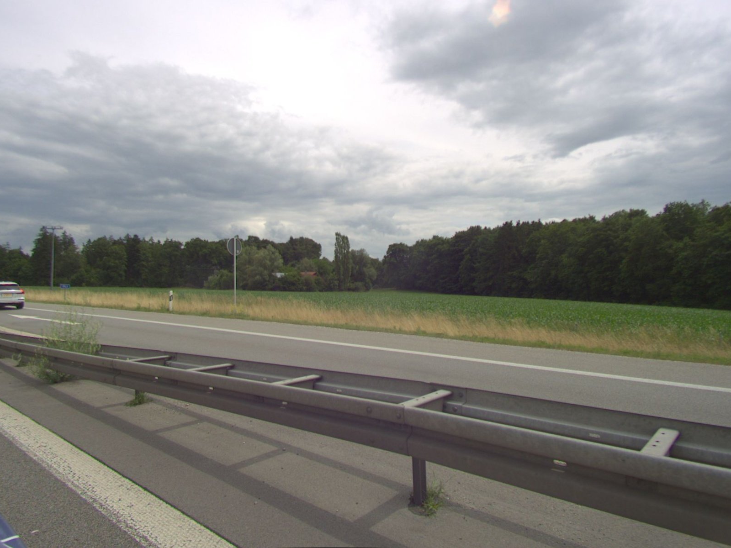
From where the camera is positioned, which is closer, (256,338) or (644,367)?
(644,367)

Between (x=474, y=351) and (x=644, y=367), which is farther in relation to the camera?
(x=474, y=351)

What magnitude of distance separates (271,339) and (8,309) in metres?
16.7

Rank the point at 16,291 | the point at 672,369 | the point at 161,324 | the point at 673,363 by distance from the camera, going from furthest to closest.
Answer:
the point at 16,291 > the point at 161,324 > the point at 673,363 > the point at 672,369

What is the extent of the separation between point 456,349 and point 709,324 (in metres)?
41.4

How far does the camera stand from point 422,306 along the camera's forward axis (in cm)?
5743

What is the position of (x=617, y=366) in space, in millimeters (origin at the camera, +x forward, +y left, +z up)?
(8403, -4438, -1583)

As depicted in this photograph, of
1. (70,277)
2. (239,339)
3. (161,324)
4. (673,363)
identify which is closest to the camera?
(673,363)

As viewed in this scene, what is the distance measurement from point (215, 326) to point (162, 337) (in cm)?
293

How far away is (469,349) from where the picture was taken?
34.0ft

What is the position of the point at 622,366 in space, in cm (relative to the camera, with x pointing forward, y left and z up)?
(841, -453, -160)

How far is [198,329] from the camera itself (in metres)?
13.9

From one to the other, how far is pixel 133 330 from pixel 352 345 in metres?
7.31

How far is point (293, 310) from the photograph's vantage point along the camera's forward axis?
112 feet

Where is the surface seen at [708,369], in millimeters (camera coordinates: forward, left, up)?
(8195, -5809, -1579)

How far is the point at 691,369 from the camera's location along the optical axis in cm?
824

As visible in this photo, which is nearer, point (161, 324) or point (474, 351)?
point (474, 351)

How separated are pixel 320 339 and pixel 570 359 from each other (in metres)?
5.82

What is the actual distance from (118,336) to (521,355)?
10.2m

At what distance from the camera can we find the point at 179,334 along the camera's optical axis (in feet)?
41.1

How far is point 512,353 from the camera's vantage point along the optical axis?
9735mm

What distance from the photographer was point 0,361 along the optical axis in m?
8.11

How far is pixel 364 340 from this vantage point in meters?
11.5
